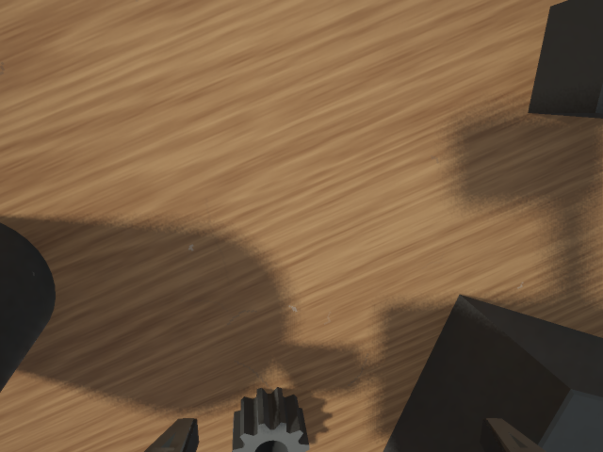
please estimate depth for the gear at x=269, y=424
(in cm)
14.3 cm
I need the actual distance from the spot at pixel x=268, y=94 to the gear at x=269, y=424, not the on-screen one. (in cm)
11.5 cm
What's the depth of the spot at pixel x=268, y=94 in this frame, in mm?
127 mm
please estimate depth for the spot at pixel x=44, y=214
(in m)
0.128 m
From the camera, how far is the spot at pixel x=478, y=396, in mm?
132 mm
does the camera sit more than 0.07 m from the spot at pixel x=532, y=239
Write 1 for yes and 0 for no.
1
